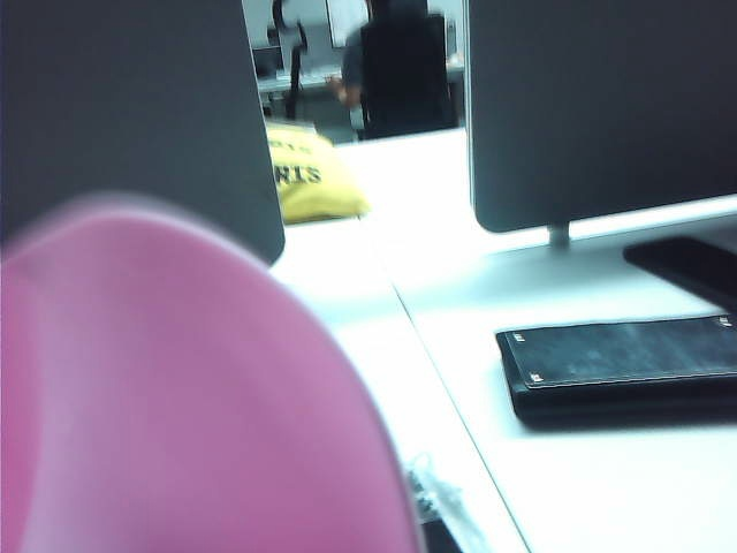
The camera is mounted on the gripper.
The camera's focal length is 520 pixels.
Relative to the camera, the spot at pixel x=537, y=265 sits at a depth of 543 millimetres.
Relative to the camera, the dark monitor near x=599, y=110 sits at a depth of 521 millimetres.
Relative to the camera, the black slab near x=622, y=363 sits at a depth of 328 millimetres.
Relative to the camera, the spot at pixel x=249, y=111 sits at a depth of 468 millimetres.
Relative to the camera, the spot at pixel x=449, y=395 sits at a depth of 364 millimetres.
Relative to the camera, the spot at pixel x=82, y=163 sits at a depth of 460 millimetres.
